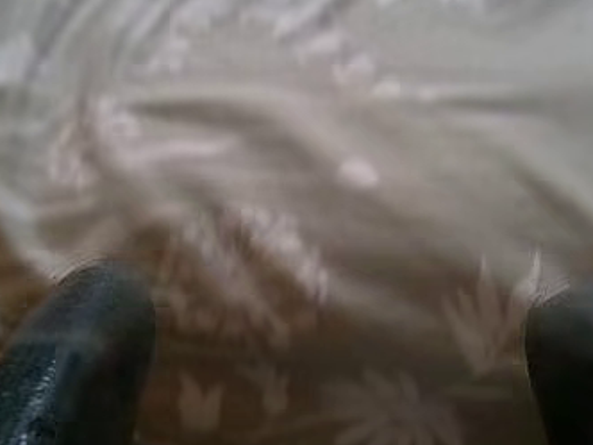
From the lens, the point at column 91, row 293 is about 0.087 meters away.
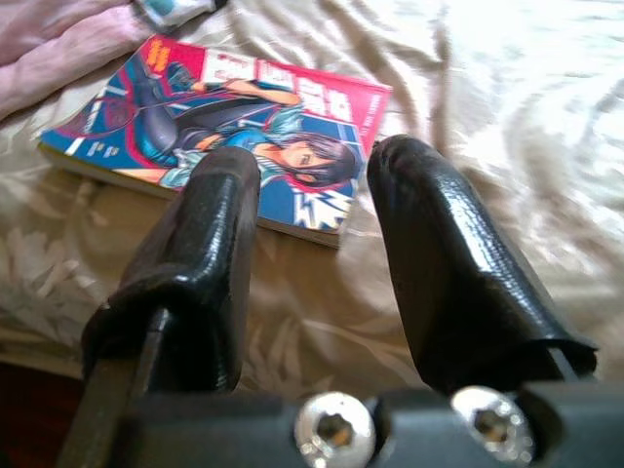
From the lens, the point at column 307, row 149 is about 0.268 meters away.
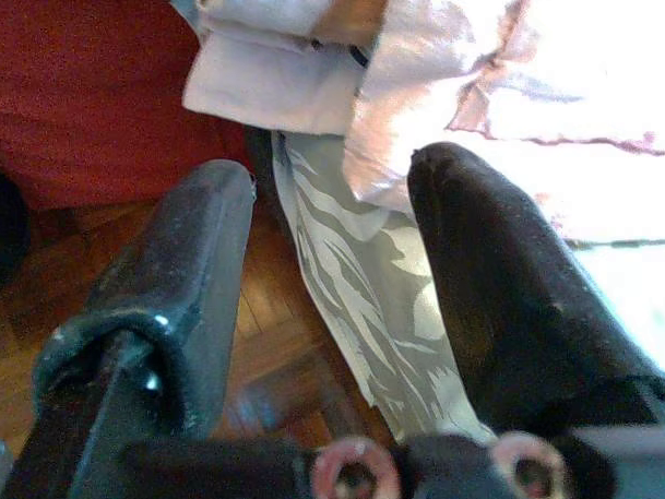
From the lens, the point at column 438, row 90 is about 0.193 meters away.
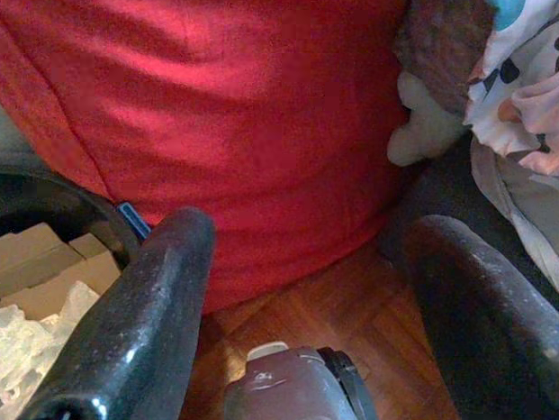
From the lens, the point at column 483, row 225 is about 0.381 meters away.
